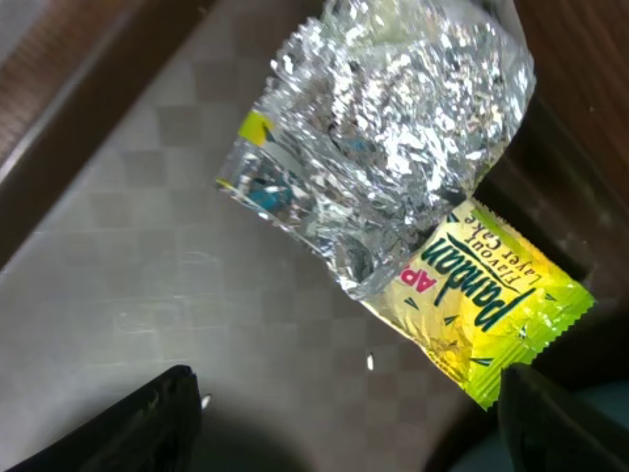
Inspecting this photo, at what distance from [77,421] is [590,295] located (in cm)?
19.6

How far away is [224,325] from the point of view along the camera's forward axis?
0.512 feet

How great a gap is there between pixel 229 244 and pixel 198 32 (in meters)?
0.066

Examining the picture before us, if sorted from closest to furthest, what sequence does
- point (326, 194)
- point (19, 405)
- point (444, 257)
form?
point (326, 194)
point (444, 257)
point (19, 405)

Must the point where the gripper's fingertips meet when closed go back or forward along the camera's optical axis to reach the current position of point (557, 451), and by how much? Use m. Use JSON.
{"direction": "back", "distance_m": 0.036}

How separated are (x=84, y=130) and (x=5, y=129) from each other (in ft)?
0.072

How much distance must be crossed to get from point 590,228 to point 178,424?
14.8 centimetres

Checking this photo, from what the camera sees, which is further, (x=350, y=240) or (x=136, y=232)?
(x=136, y=232)

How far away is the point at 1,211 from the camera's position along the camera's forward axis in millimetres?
140

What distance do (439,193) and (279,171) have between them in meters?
0.043

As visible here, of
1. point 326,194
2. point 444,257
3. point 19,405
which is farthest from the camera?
point 19,405

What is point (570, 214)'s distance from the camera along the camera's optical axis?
5.77 inches

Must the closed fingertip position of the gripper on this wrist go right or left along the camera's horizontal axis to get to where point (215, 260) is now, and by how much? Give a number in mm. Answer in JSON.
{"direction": "left", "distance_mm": 40}

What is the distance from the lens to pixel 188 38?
0.126m

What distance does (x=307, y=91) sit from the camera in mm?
107

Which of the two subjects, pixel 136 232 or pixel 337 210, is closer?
pixel 337 210

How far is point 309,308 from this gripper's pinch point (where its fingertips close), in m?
0.061

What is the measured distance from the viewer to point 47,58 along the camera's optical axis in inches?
4.94

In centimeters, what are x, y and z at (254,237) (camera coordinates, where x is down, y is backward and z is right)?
(0.1, -14.6, -2.0)

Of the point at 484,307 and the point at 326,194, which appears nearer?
the point at 326,194

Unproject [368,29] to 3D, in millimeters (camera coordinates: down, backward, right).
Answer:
(-48, -98, 13)

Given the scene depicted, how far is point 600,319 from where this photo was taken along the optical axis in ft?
0.528

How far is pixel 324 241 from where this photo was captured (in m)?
0.122

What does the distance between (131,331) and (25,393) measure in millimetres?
48

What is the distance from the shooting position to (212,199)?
0.141 metres

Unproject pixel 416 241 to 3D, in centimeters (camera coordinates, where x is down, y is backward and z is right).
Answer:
(0.2, -12.2, 2.9)

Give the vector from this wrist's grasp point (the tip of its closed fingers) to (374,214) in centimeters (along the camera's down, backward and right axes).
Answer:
(-4.0, -2.2, 1.0)
